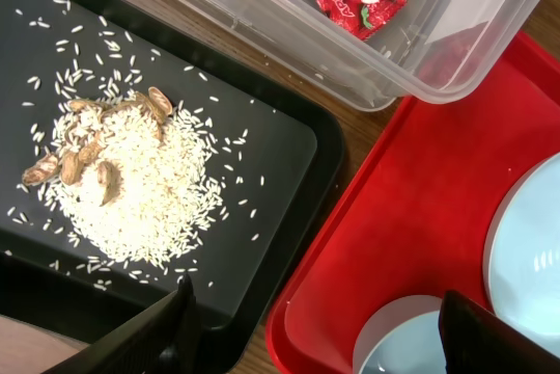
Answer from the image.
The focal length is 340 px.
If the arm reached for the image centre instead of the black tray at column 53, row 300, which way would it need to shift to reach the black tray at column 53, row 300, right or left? left
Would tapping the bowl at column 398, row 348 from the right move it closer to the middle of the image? yes
